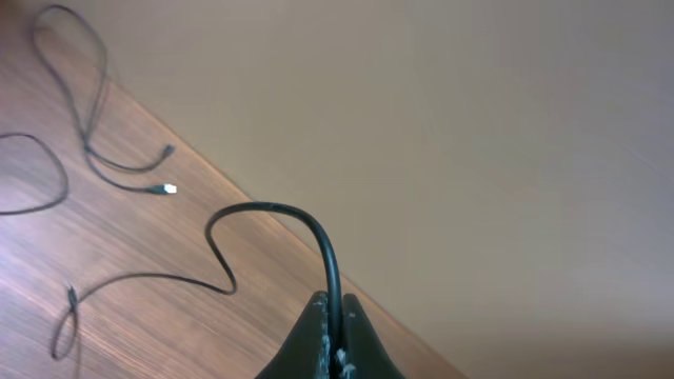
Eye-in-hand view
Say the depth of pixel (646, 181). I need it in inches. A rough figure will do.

~20 inches

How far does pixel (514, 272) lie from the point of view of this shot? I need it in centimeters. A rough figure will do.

~67 centimeters

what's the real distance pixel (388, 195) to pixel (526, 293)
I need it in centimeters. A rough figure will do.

~36 centimeters

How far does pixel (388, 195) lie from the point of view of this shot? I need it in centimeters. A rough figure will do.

~65 centimeters

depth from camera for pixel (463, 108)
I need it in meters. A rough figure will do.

~0.53 meters

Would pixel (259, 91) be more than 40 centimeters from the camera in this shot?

yes

